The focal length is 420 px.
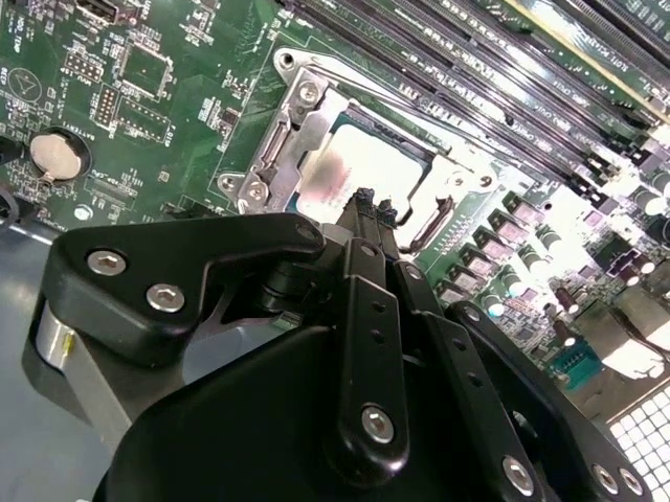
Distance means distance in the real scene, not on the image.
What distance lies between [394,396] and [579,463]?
41 millimetres

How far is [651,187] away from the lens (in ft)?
0.570

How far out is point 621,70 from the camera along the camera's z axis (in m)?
0.151

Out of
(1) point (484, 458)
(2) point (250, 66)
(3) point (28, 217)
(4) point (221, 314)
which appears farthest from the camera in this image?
(3) point (28, 217)

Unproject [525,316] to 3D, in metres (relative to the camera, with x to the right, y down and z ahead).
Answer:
(0.099, 0.035, 0.213)

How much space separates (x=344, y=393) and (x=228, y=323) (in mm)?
45

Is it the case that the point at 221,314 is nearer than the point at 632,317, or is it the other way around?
the point at 221,314

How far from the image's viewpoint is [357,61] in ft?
0.494

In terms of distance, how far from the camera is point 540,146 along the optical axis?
16.6 centimetres

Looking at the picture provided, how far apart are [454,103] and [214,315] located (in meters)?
0.120

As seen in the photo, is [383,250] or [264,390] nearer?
[264,390]

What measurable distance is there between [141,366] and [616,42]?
175 millimetres

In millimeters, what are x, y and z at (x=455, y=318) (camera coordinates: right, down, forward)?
(34, 20, 117)

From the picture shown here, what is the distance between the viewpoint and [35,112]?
165 mm

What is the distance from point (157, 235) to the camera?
0.273 feet

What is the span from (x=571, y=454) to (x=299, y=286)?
69mm

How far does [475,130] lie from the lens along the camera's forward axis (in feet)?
0.535

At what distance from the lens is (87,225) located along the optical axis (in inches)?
7.51

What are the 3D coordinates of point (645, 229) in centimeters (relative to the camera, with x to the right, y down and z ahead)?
(14.1, -0.9, 18.6)

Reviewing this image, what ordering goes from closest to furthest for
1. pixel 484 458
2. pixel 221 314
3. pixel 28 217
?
pixel 484 458
pixel 221 314
pixel 28 217

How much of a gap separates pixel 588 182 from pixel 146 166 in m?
0.183

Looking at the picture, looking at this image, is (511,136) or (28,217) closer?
(511,136)

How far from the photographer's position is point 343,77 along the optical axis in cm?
15.3
